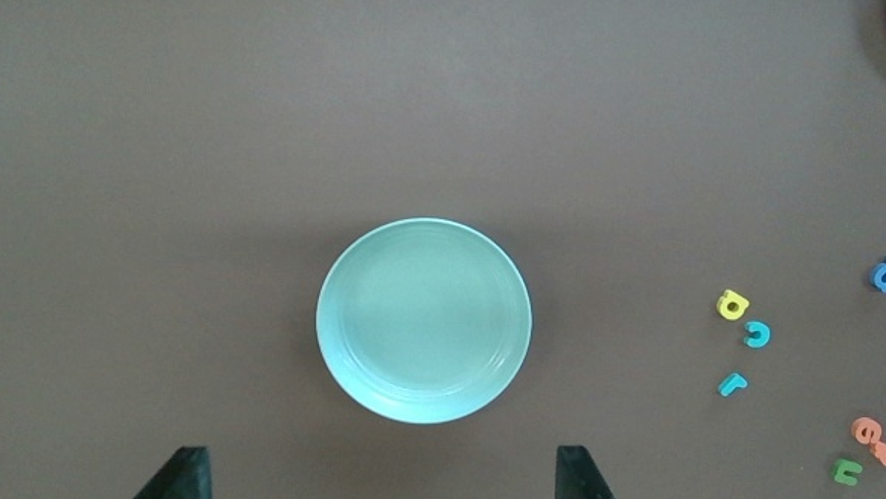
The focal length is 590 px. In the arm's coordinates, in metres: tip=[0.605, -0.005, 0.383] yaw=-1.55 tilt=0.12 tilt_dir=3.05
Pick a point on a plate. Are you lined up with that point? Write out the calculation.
Plate: pixel (422, 307)
Going straight down, the gripper lands at: (415, 222)
Offset right in the picture ≈ 0.004 m
Offset up in the picture ≈ -0.085 m
Picture right, in the arm's axes = (cos(yaw), sin(yaw)) = (cos(-1.55), sin(-1.55)) = (0.021, -1.000)
Picture up, in the arm's axes = (-sin(yaw), cos(yaw)) = (1.000, 0.021)
Move = offset right * picture right + offset up * picture up = 0.004 * (0.021, -1.000) + (-0.085) * (1.000, 0.021) = (-0.085, -0.006) m
Target = tip + move = (0.605, -0.005) + (-0.085, -0.006) = (0.520, -0.011) m
Length of the move = sqrt((-0.085)^2 + (-0.006)^2) = 0.085 m
Lined up (within 0.02 m)? 0.085 >= 0.02, so no
